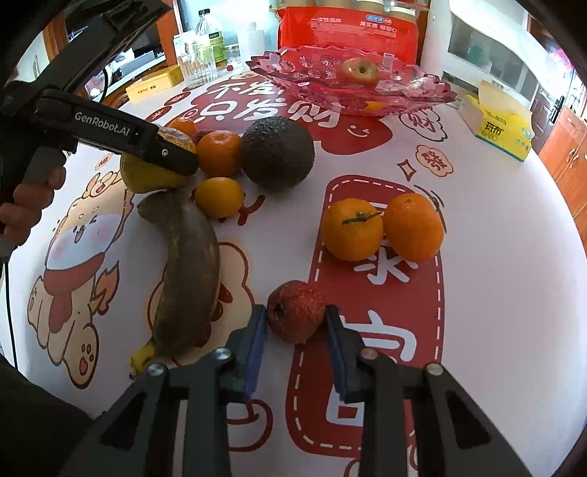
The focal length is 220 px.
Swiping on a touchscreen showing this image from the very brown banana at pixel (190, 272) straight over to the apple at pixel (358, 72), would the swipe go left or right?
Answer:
right
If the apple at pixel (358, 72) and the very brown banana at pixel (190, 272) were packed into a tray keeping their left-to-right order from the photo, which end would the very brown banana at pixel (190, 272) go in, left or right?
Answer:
left
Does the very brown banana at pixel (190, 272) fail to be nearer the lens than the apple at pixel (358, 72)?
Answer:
no
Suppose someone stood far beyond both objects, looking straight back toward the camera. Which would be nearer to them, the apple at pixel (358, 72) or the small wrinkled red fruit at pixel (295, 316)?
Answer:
the apple
